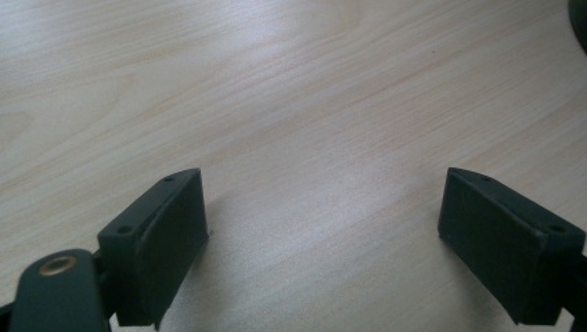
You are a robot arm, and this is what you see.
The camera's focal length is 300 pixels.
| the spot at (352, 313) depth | 102 millimetres |
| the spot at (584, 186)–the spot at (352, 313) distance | 110 millimetres |
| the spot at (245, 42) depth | 154 millimetres |
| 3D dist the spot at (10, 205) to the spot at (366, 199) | 139 millimetres |
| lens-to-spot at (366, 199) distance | 119 millimetres |
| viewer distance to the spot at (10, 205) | 116 millimetres |
